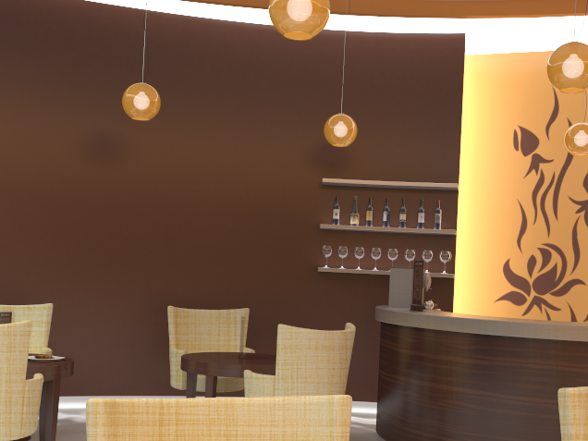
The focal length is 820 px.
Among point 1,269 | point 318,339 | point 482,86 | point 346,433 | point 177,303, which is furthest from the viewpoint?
point 482,86

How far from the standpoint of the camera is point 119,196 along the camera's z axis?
7.86m

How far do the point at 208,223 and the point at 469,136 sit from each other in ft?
9.82

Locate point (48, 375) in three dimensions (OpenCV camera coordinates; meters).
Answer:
(-1.57, 0.99, 5.26)

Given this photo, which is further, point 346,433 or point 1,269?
point 1,269

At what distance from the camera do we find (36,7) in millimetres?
7684

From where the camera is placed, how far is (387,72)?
325 inches

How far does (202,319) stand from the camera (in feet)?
23.8

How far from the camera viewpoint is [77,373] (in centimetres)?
766

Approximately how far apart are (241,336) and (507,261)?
3549mm

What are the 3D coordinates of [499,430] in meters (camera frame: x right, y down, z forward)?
(1.37, 1.40, 5.36)

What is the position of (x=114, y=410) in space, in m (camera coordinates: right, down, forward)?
(-0.46, 0.48, 2.08)

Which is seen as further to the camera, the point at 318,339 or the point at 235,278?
the point at 235,278

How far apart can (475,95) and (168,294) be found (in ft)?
12.8

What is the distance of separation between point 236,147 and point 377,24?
1.89 m

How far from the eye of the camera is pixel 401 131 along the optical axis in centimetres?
821

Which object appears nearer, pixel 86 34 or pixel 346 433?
pixel 346 433

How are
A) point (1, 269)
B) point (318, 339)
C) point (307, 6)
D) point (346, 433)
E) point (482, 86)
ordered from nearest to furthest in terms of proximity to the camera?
point (346, 433) → point (307, 6) → point (318, 339) → point (1, 269) → point (482, 86)

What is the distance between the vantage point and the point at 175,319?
7.02m

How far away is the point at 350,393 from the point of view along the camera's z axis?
808 centimetres

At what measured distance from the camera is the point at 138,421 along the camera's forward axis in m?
2.17

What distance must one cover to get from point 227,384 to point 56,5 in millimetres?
3861

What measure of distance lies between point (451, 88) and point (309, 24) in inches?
177
